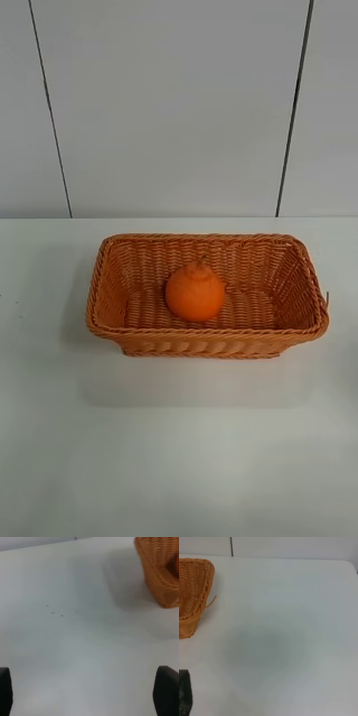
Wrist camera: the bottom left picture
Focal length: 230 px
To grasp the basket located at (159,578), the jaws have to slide right.
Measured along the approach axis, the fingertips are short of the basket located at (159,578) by 31.6 centimeters.
